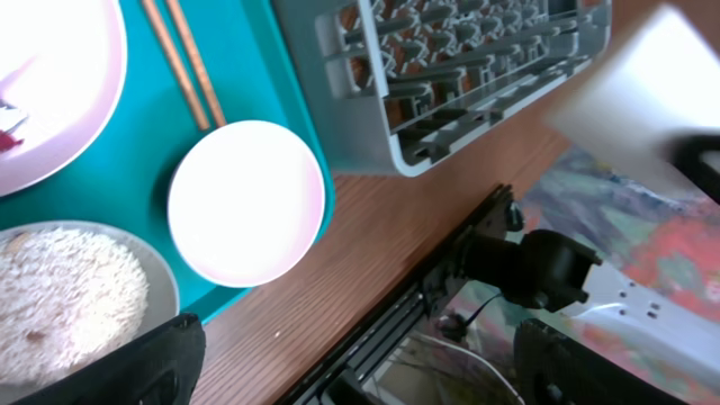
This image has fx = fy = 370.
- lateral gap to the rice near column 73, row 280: 0.178 m to the left
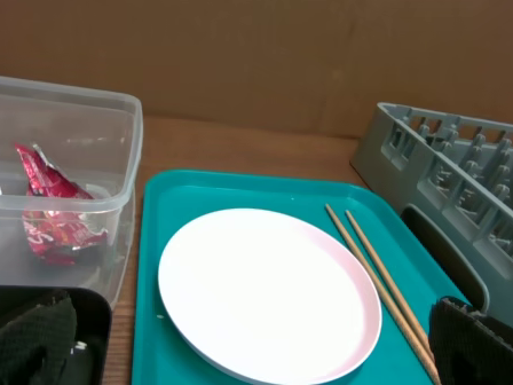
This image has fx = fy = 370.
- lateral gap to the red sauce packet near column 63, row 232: 0.114 m to the left
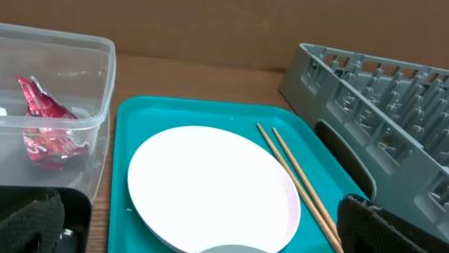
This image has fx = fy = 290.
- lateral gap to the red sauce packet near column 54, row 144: 0.115 m to the left
